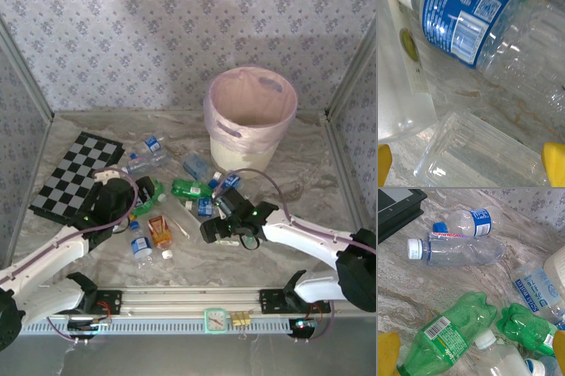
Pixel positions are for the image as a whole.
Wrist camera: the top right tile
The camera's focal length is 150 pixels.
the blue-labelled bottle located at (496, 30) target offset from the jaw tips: 17 mm to the right; 67 mm up; 25 mm forward
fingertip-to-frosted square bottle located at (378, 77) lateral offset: 61 mm to the left
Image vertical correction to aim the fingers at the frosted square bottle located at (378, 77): Up
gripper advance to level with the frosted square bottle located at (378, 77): 32 mm
